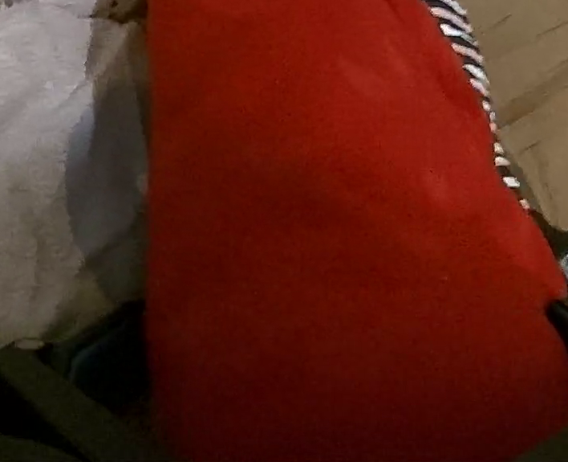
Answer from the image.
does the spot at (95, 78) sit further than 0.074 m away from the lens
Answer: yep
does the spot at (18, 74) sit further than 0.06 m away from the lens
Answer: yep
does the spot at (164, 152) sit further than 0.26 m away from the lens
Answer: nope
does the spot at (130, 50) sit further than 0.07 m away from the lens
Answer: yep
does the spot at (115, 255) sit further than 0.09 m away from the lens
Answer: yep
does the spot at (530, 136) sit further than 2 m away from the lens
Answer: nope
